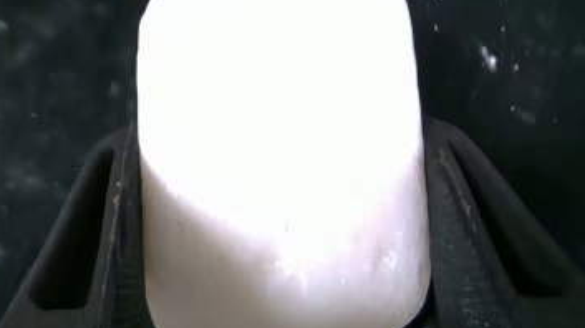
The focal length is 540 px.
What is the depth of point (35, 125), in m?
0.178
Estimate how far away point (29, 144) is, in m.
0.177
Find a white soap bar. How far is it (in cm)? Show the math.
Pixel: (289, 272)
Opposite edges: (143, 166), (421, 152)
Apparent size = √((421 − 143)² + (166 − 152)²) = 278 px
True size ≈ 5.9 cm
Depth = focal length × true size ÷ apparent size = 540 × 5.9 ÷ 278 = 11.5 cm
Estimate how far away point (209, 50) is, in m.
0.119
